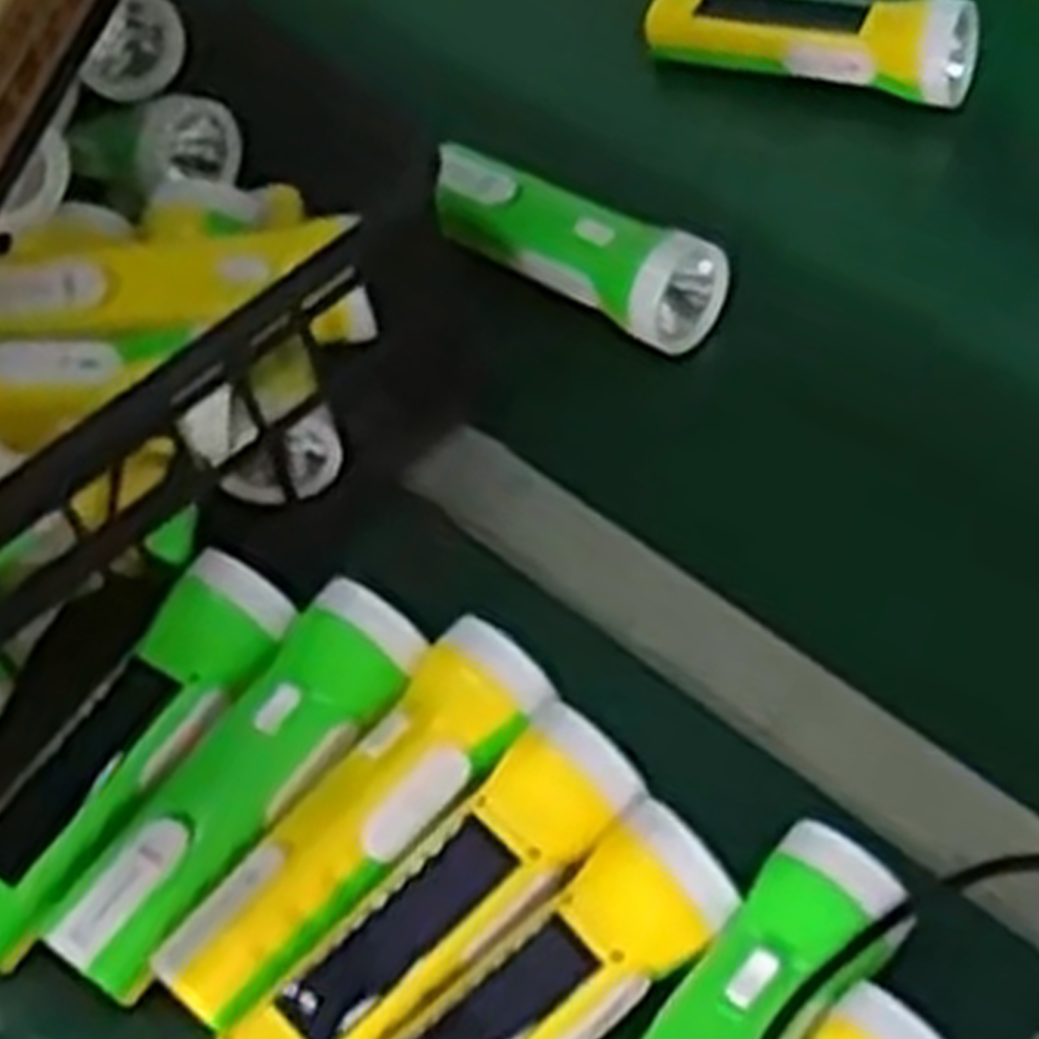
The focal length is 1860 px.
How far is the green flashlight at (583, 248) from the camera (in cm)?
87.4
